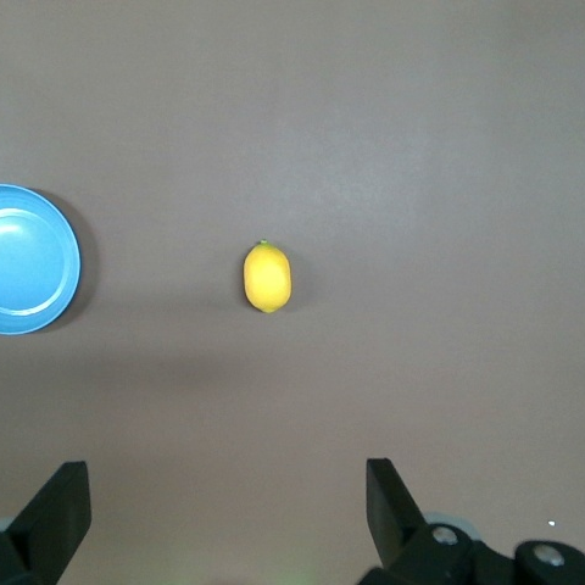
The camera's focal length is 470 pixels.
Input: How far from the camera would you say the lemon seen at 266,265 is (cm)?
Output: ~57.9 centimeters
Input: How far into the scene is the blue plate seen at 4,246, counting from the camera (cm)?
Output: ~62.9 centimeters
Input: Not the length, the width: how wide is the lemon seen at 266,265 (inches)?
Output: ~2.2 inches
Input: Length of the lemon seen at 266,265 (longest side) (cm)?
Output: ~8.9 centimeters
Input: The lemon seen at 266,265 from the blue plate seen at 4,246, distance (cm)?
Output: ~35.6 centimeters
